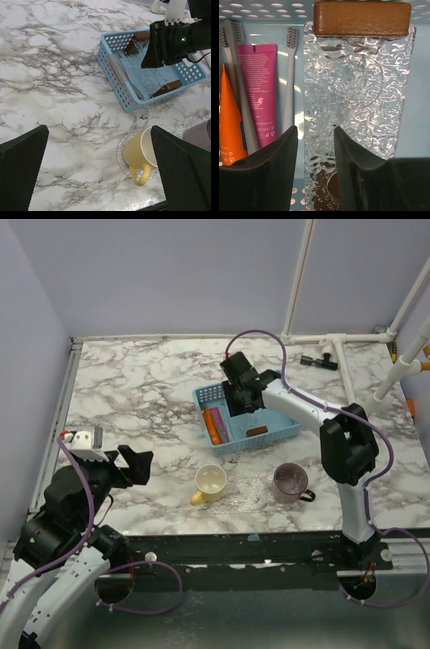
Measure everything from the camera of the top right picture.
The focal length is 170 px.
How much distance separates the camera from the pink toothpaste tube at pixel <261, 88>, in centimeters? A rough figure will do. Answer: around 18 cm
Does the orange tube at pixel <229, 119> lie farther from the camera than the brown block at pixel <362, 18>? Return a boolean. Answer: true
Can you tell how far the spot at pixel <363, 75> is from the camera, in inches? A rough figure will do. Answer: around 5 in
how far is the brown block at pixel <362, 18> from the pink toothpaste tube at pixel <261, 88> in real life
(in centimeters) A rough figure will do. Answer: around 12 cm
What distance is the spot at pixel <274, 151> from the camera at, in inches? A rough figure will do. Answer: around 3 in
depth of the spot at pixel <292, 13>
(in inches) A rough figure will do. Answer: around 6 in
